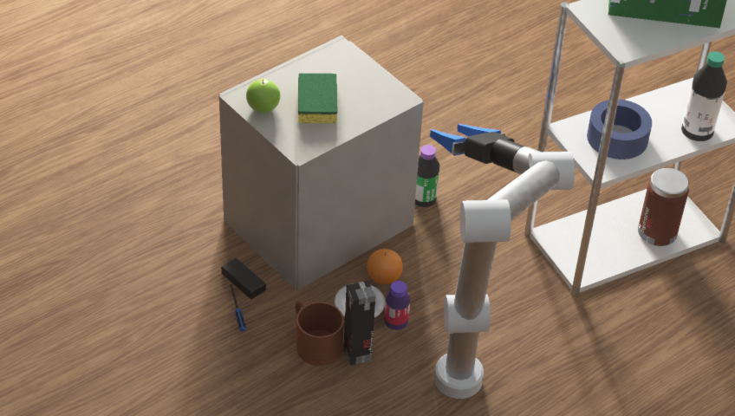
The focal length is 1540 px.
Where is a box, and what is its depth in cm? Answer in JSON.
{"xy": [359, 322], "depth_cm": 278.6}
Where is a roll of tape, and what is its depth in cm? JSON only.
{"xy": [620, 140], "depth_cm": 282.2}
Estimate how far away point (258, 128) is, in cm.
282.6
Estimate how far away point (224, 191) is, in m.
3.059
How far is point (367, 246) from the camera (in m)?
3.064
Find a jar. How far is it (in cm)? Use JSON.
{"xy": [663, 206], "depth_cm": 301.2}
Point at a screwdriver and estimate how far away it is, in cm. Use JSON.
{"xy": [238, 314], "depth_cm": 292.9}
